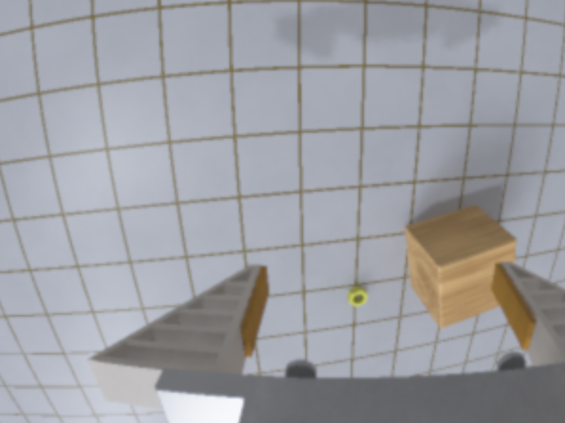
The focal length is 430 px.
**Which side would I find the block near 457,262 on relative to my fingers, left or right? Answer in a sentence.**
Compared with the jaws, the block near 457,262 is off to the right.

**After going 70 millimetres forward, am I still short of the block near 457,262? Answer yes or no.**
Yes

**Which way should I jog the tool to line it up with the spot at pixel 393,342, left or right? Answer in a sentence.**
In the photo, the spot at pixel 393,342 is found to the right of the gripper.

